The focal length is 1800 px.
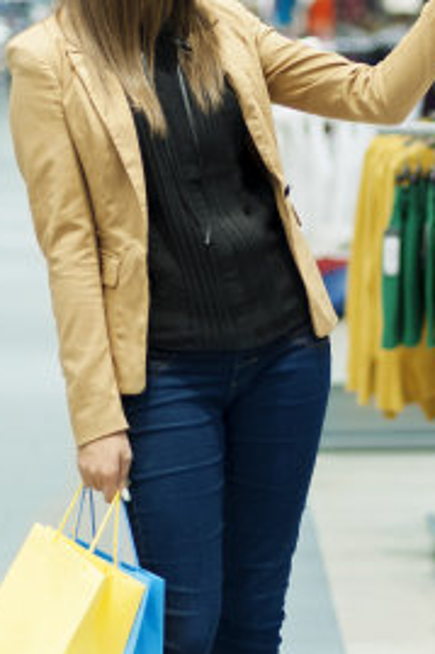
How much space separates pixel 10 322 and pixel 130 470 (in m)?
5.93

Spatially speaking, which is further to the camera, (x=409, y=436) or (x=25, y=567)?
(x=409, y=436)

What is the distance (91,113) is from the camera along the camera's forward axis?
2308mm

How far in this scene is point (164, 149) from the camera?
2342mm

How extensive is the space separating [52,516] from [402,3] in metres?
34.3

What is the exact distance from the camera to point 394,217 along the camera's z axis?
166 inches

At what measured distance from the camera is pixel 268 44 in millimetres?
2513

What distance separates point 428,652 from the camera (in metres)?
3.89

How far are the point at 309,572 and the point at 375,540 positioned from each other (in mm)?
332

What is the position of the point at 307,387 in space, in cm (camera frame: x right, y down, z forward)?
(12, 8, 242)

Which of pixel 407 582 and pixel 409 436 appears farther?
pixel 409 436

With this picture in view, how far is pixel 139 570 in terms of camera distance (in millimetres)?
2360

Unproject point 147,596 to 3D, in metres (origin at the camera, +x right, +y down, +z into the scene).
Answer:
(-0.09, 0.34, 2.29)

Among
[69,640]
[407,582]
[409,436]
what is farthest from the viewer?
[409,436]

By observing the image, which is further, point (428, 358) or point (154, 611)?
point (428, 358)

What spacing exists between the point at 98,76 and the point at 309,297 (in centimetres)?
41

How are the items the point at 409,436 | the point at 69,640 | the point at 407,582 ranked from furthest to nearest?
the point at 409,436 > the point at 407,582 > the point at 69,640

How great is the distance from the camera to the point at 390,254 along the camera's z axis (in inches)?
164

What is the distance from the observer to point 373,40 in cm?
974

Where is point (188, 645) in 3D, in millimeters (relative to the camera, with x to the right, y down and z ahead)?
(-38, 421, 2397)

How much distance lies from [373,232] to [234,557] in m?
2.41

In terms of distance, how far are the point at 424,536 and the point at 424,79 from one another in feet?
8.48

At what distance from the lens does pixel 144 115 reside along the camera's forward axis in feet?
7.66
